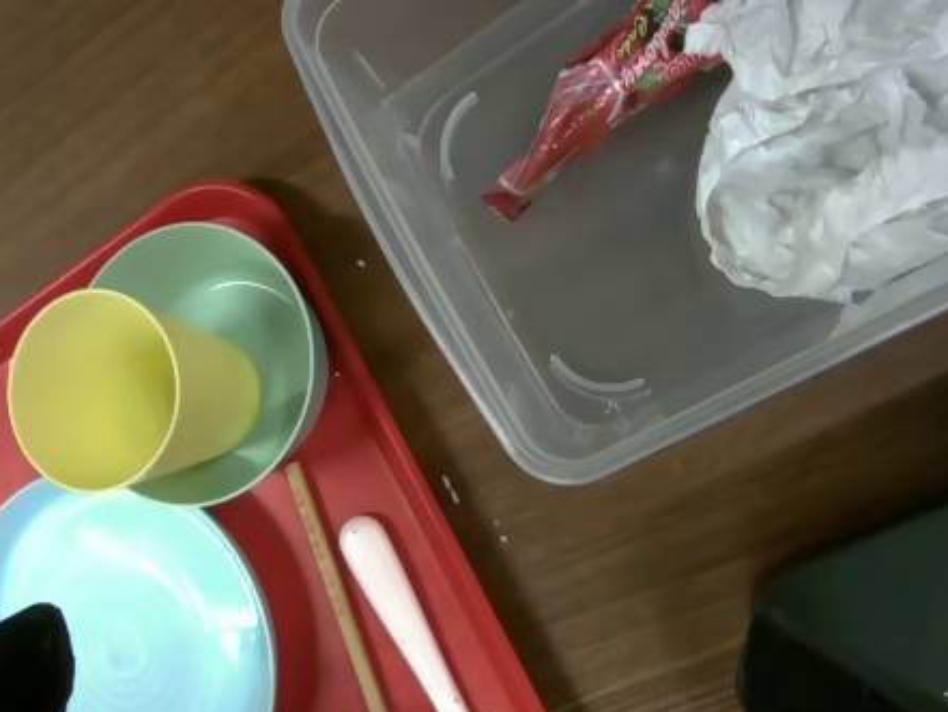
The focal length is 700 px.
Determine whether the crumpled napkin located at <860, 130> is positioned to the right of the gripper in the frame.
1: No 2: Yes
2
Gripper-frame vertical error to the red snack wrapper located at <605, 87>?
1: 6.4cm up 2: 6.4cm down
1
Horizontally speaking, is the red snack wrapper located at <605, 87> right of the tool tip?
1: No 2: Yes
2
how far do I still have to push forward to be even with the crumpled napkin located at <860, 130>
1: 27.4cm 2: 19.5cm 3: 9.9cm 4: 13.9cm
2
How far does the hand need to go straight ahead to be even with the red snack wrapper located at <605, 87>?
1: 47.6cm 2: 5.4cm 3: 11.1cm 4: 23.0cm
4
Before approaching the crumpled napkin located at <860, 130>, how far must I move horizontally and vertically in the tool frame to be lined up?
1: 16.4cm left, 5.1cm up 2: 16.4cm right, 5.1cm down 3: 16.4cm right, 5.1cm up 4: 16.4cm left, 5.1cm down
3
